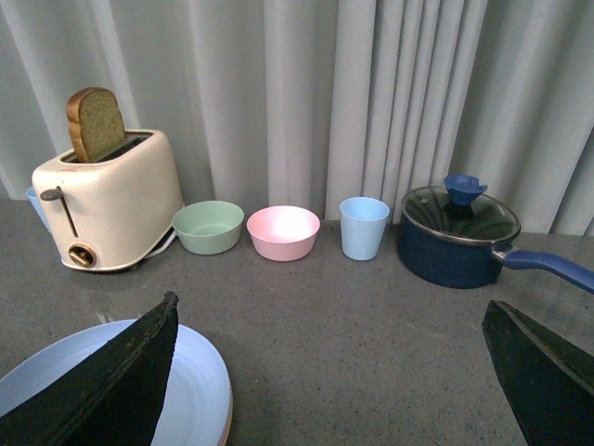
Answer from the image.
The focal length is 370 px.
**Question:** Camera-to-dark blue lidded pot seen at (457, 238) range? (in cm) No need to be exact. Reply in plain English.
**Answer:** Approximately 48cm.

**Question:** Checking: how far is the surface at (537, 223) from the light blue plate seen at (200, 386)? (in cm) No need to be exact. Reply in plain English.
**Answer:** About 61cm, straight-line.

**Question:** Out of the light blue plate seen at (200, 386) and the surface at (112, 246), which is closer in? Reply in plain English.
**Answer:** The light blue plate seen at (200, 386) sits closer.

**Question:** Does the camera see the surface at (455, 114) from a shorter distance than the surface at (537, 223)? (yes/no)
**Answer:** yes

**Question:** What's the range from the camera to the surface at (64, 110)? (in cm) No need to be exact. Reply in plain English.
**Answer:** 64cm or so.

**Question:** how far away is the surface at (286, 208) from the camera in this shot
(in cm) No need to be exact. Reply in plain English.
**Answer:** About 64cm from the camera.

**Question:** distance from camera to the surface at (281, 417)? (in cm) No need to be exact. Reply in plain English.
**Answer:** Estimated at 36cm.

